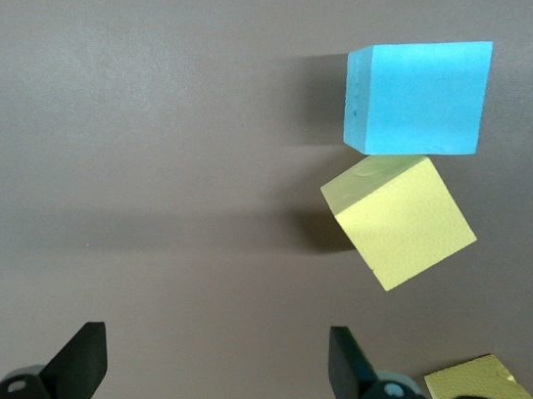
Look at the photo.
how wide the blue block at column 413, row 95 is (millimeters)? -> 76
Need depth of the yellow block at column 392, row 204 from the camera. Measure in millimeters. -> 215
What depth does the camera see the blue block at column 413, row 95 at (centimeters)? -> 19.9
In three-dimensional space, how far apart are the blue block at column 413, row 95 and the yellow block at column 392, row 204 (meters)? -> 0.061
